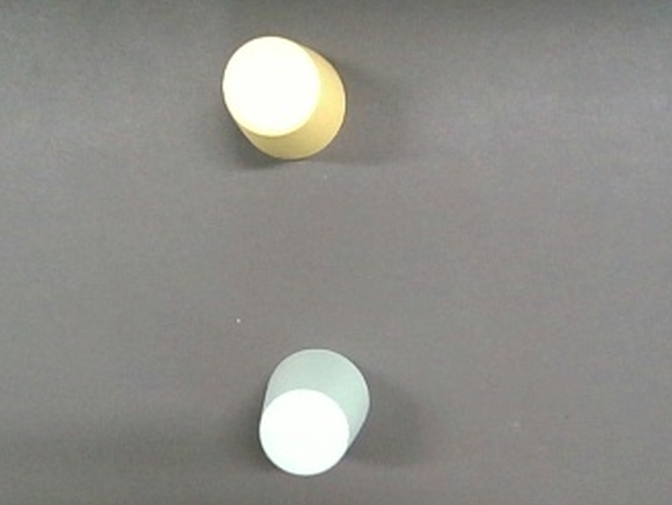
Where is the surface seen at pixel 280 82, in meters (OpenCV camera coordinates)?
(-0.032, -0.098, 0.477)

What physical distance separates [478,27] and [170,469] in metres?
0.388

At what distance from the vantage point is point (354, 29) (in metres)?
0.558

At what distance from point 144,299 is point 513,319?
268mm

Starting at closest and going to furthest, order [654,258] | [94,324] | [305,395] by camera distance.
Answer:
[305,395]
[654,258]
[94,324]

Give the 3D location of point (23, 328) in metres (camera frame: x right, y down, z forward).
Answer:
(-0.230, 0.057, 0.591)

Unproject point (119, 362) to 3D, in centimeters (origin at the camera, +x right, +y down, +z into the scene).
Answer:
(-16.0, 8.2, 58.7)

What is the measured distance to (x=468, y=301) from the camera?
0.563 metres

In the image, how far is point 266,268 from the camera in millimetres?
574

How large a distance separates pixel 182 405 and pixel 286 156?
0.199 meters

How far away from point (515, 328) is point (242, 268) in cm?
20.1

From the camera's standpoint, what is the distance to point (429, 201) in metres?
0.561

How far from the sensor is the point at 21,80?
0.579 m

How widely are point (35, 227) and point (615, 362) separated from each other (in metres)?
0.430

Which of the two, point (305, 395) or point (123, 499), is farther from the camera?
point (123, 499)

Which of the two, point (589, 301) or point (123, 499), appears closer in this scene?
point (589, 301)

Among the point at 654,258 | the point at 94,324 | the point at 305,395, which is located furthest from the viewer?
the point at 94,324

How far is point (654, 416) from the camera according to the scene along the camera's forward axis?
1.828 feet

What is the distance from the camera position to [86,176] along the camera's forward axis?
0.580 metres

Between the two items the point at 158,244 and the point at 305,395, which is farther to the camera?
the point at 158,244

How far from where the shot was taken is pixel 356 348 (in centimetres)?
57.2

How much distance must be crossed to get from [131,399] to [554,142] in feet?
1.174

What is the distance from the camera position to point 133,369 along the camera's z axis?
1.924 feet
